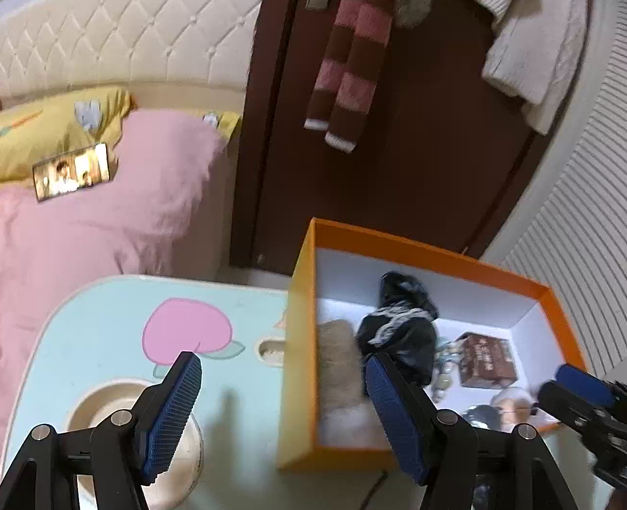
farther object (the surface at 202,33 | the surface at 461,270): the surface at 202,33
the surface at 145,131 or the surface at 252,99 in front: the surface at 145,131
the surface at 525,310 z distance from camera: 22 cm
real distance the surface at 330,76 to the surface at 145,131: 39 cm
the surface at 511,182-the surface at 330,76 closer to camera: the surface at 330,76
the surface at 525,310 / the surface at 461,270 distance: 10 cm
